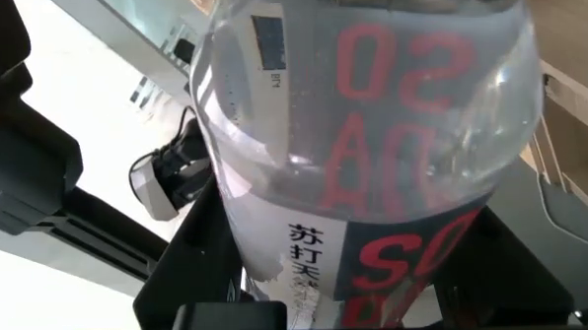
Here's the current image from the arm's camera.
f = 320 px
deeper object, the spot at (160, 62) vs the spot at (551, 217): the spot at (160, 62)
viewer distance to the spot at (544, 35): 25.2 inches
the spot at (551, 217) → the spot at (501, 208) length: 6.1 inches
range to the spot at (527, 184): 45.2 inches
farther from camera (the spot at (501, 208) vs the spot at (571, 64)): the spot at (501, 208)
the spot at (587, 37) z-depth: 22.4 inches
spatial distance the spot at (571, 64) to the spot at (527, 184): 28.8 inches
